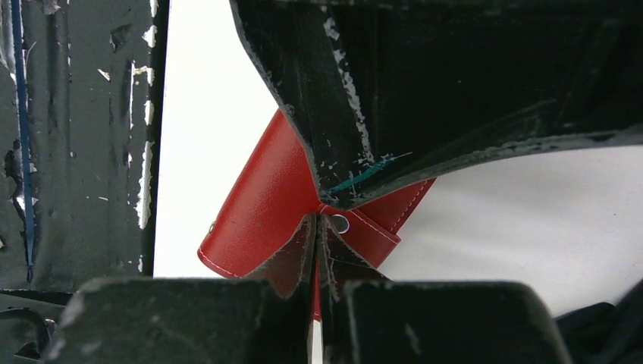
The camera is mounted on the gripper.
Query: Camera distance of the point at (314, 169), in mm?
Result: approx. 109mm
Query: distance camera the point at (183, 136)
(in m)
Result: approx. 0.158m
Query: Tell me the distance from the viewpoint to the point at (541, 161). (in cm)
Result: approx. 15.5cm
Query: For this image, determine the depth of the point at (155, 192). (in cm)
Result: approx. 16.7cm
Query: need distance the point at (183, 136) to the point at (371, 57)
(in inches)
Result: approx. 4.6in
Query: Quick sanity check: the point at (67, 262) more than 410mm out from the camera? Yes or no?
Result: no
